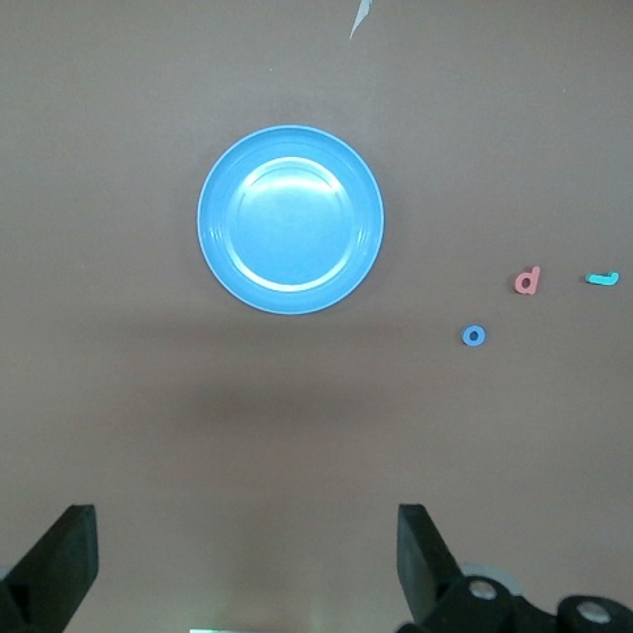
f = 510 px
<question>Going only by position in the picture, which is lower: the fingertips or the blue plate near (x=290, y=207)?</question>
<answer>the fingertips</answer>
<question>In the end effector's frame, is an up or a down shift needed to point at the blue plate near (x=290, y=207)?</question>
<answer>up</answer>
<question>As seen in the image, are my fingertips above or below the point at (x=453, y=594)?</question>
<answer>above</answer>
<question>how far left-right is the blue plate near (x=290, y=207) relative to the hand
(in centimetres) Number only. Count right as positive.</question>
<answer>+2</answer>
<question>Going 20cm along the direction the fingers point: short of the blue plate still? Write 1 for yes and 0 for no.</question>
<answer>1</answer>
